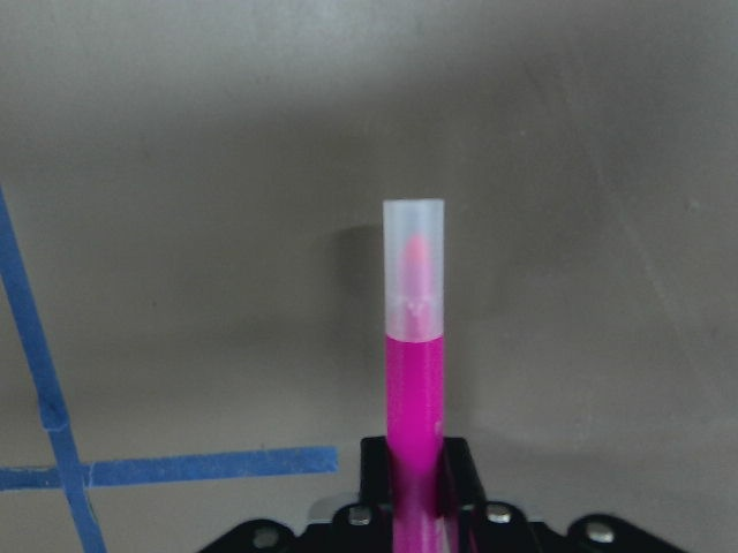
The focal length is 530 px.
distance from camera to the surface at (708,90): 5.6 in
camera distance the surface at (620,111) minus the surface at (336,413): -1.3 in
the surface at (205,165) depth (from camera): 6.6 in
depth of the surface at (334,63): 6.1 in
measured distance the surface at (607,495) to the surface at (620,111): 4.6 in
